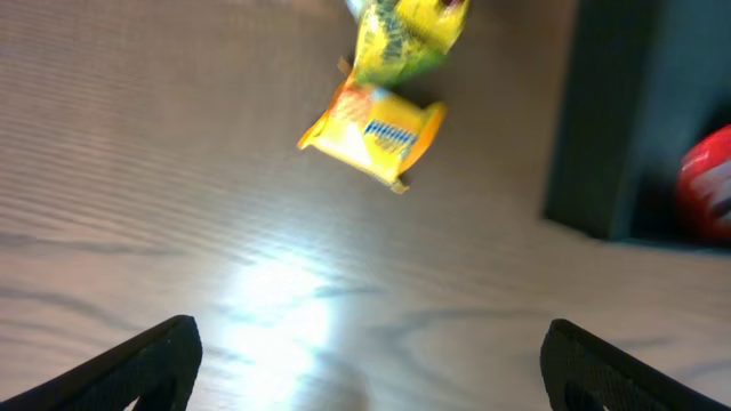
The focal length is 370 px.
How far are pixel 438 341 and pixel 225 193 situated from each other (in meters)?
0.188

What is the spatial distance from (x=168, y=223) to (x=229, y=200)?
0.158 feet

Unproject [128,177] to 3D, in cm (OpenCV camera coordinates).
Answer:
(-17.2, -2.0, 26.4)

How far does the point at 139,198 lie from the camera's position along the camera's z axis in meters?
0.265

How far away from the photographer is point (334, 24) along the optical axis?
251 mm

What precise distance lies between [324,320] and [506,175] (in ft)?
0.548

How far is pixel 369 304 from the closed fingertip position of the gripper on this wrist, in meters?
0.180

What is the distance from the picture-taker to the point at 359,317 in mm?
272

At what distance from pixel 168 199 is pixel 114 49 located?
10.9 centimetres

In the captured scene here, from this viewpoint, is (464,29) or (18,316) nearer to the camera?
(464,29)

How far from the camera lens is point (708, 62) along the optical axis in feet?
0.812

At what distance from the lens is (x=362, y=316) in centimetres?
27.2

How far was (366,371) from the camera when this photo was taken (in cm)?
27.6

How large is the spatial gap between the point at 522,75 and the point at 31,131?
34.7cm

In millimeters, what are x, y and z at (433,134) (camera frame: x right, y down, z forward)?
(43, -48, 248)

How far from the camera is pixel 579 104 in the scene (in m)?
0.232

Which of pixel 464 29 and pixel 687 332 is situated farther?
pixel 687 332

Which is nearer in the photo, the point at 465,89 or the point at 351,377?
the point at 465,89

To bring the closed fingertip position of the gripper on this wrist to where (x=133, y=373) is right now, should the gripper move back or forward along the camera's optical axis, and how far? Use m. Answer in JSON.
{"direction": "back", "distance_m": 0.025}

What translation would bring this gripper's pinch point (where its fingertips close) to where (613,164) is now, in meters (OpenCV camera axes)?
(0.126, -0.054, 0.093)

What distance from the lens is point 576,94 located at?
0.237 metres

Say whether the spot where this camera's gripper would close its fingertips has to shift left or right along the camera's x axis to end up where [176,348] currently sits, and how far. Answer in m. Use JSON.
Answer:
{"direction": "left", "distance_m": 0.043}

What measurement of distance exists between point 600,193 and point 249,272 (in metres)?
0.229

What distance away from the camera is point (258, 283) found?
0.270m

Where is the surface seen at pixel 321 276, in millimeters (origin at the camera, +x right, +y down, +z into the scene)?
(-34, 52, 269)
